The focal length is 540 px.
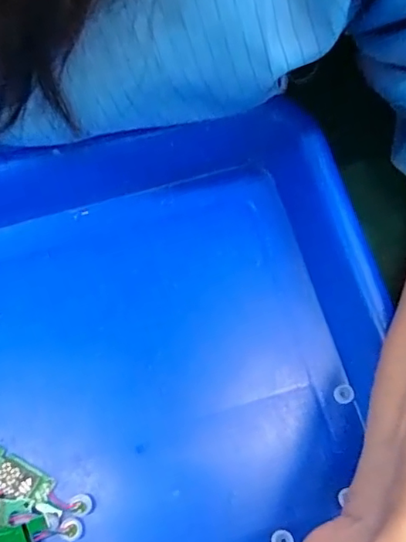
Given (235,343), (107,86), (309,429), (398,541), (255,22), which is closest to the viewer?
(398,541)

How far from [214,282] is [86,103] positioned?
3.60 inches

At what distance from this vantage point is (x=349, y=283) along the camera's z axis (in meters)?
0.212

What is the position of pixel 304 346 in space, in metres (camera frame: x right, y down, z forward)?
(0.043, 0.032, 0.224)

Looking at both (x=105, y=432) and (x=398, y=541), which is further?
(x=105, y=432)

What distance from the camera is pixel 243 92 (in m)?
0.188

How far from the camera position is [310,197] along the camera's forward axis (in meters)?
0.223

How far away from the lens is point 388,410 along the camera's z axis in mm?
159

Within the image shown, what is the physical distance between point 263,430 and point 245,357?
0.106 feet

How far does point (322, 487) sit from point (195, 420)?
0.201 feet

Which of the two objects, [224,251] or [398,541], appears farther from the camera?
[224,251]

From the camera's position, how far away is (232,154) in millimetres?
238

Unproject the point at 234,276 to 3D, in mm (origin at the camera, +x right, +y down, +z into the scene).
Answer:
(14, 3, 241)

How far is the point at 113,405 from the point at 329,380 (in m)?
0.096

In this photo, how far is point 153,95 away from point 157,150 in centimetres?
6.0

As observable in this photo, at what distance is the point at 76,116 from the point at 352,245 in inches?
4.44

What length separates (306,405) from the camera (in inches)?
8.63

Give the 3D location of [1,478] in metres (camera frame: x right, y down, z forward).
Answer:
(-0.076, 0.078, 0.197)

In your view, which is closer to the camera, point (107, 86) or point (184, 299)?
point (107, 86)

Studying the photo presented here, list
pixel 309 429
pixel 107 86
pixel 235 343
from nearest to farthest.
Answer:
pixel 107 86, pixel 309 429, pixel 235 343

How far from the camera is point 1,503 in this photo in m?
0.194

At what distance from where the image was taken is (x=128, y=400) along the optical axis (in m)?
0.239

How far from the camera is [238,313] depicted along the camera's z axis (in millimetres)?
239
